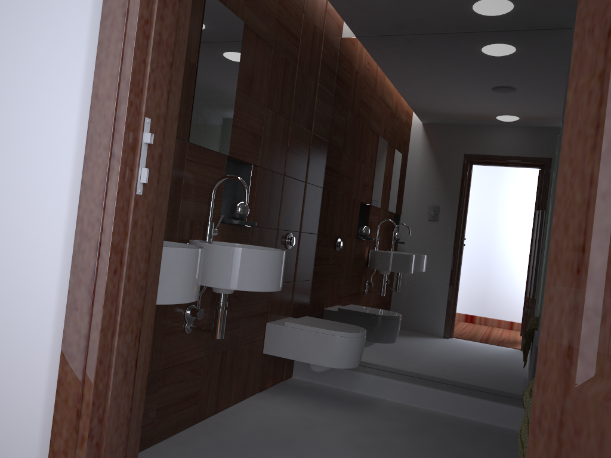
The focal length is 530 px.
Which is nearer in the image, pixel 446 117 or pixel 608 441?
pixel 608 441

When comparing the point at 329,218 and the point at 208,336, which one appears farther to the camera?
the point at 329,218

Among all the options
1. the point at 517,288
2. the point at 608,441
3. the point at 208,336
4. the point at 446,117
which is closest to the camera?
the point at 608,441

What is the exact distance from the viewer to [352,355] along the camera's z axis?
9.58ft

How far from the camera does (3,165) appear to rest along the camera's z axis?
1.08 m

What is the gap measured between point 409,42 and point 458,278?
156cm

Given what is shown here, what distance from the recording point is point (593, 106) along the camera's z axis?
575 millimetres

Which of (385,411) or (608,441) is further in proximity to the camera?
(385,411)

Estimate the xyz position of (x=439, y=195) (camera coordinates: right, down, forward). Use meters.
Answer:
(0.84, -0.21, 3.33)

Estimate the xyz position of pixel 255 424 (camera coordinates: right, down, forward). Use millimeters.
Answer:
(-245, 950, 2573)

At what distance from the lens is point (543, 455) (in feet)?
1.95

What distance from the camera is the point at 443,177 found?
3325 mm

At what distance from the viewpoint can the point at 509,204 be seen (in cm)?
317

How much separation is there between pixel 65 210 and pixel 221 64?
1.52 m

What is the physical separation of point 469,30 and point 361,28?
26.9 inches

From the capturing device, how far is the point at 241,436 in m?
2.41

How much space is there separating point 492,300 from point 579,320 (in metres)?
2.77

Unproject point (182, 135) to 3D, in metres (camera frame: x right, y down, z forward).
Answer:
(-0.50, -0.38, 2.16)

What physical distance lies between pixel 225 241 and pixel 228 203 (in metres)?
0.28

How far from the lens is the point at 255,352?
2966 mm

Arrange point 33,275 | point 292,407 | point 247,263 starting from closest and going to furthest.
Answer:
point 33,275 → point 247,263 → point 292,407

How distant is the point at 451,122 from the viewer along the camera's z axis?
3.32 meters

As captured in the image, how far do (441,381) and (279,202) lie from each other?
4.89ft
